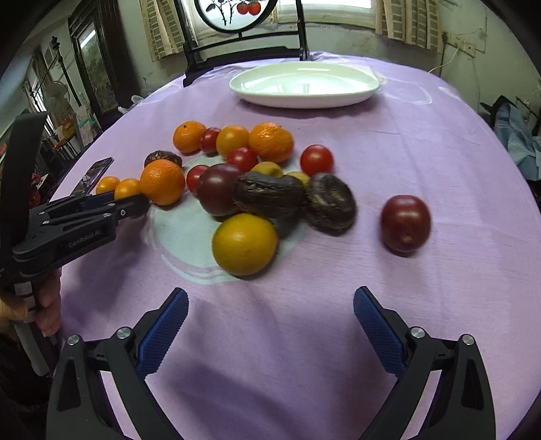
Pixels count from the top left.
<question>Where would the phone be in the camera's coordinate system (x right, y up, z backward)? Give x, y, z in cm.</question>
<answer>[-29.7, 11.1, -26.3]</answer>
